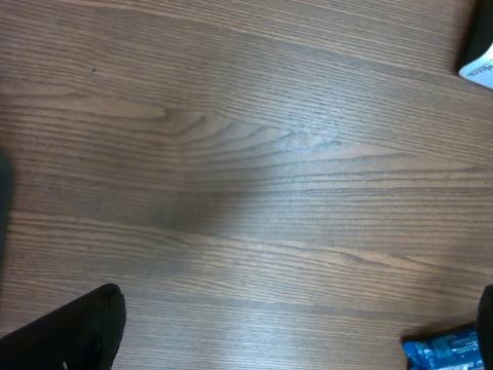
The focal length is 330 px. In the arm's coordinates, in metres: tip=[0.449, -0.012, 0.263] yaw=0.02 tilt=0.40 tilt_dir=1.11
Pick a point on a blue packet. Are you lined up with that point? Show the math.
Blue packet: pixel (449, 353)
Going straight down, the gripper lands at: (247, 192)
Error right in the image ≈ 0.242 m
Error up in the image ≈ -0.199 m
Image right, in the arm's axes = (cos(yaw), sin(yaw)) = (cos(0.02), sin(0.02)) = (1.000, 0.020)
Image up, in the arm's axes = (-sin(yaw), cos(yaw)) = (-0.020, 1.000)
Move = error right * image right + error up * image up = 0.242 * (1.000, 0.020) + (-0.199) * (-0.020, 1.000) = (0.246, -0.194) m
New position = tip + move = (0.449, -0.012) + (0.246, -0.194) = (0.695, -0.206) m
Length of the move = sqrt(0.246^2 + (-0.194)^2) = 0.313 m
Lined up (within 0.02 m)? 0.313 >= 0.02, so no
